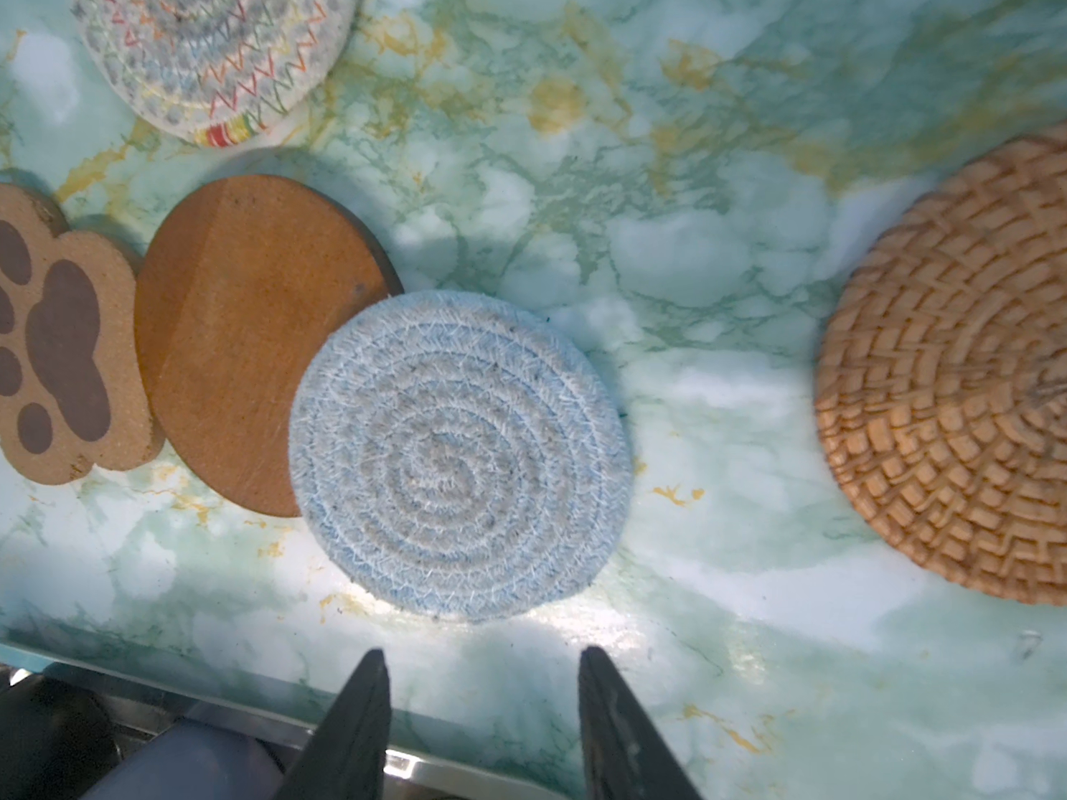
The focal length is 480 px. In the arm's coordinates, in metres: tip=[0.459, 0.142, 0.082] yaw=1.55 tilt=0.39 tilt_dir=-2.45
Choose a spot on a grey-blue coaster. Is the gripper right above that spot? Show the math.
Grey-blue coaster: at (456, 458)
Going straight down, the gripper lands at: (520, 540)
Error right in the image: about -0.021 m
Error up in the image: about 0.025 m
Image right, in the arm's axes = (cos(yaw), sin(yaw)) = (cos(1.55), sin(1.55)) = (0.021, 1.000)
Image up, in the arm's axes = (-sin(yaw), cos(yaw)) = (-1.000, 0.021)
Move = error right * image right + error up * image up = -0.021 * (0.021, 1.000) + 0.025 * (-1.000, 0.021) = (-0.025, -0.020) m
Target = tip + move = (0.459, 0.142) + (-0.025, -0.020) = (0.434, 0.122) m
Distance to move = sqrt((-0.025)^2 + (-0.020)^2) = 0.032 m
Lined up (within 0.02 m)? 0.032 >= 0.02, so no
